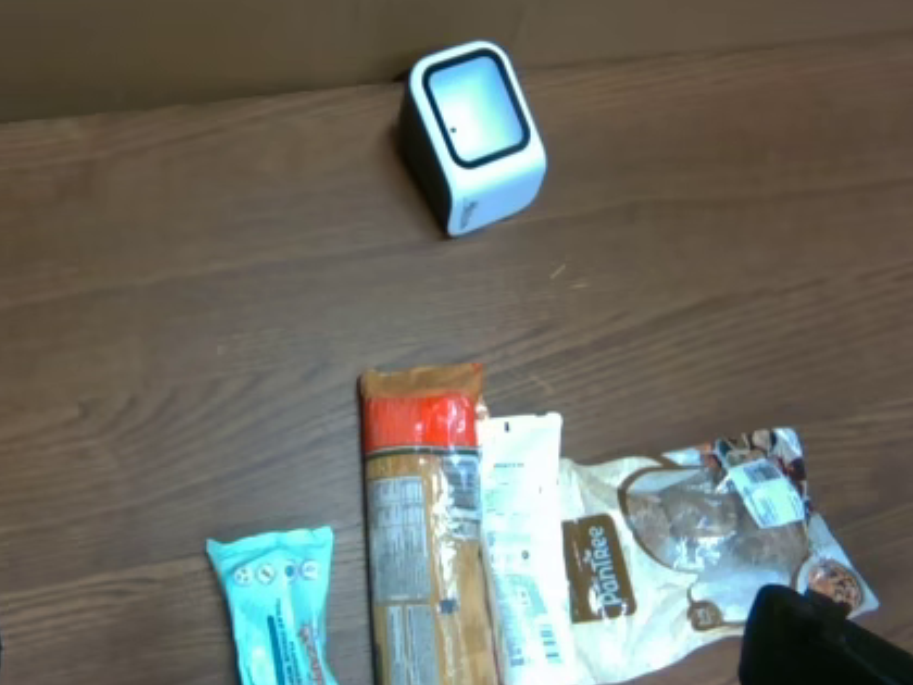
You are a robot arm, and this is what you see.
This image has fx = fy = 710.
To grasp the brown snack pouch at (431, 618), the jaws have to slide right.
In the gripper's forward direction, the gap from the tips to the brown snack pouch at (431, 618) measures 267 mm.
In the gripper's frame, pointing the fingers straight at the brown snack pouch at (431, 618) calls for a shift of 46 mm to the right and 269 mm down.
